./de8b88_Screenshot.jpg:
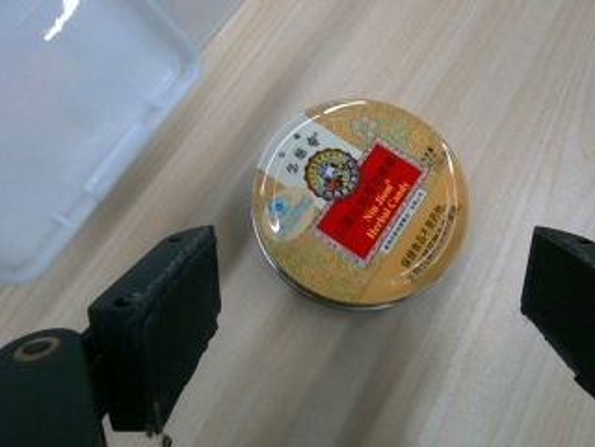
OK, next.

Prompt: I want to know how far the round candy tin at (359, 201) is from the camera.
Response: 12.8 centimeters.

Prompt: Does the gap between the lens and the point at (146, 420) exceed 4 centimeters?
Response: Yes.

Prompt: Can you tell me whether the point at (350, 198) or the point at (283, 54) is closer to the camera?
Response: The point at (350, 198).

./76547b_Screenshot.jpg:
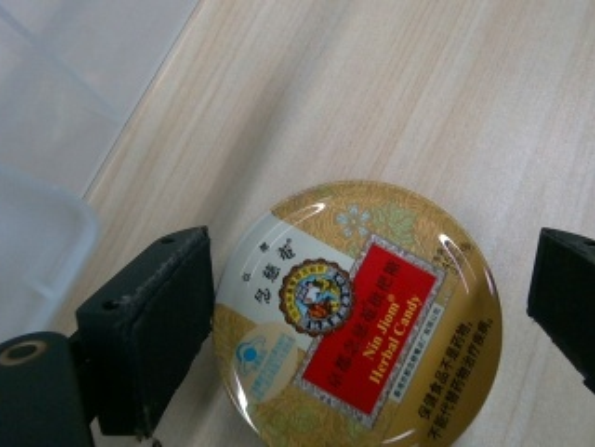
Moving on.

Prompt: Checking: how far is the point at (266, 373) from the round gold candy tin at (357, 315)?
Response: 2.5 centimeters.

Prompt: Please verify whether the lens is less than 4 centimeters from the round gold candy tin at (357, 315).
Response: No.

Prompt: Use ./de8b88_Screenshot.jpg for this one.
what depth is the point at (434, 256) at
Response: 12.2 centimeters.

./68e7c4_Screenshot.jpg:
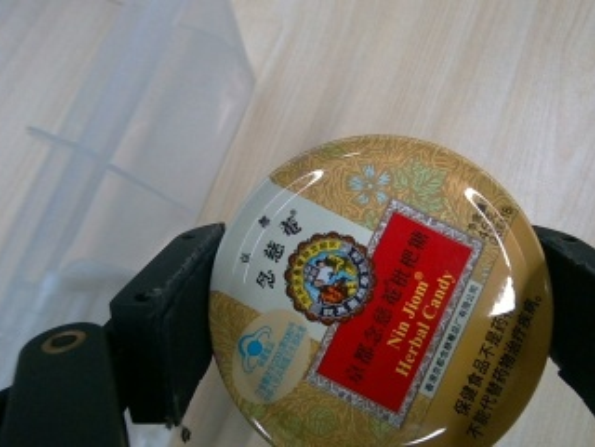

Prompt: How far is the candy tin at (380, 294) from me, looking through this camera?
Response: 7.7 centimeters.

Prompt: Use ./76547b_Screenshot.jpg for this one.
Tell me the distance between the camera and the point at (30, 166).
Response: 13.5 centimeters.

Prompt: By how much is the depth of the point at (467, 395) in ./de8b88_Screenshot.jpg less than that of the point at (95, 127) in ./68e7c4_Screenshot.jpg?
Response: 8.2 centimeters.

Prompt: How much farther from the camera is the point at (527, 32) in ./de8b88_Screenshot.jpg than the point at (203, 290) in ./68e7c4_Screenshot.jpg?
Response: 9.2 centimeters.

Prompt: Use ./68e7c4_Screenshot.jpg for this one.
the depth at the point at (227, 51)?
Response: 21.7 centimeters.

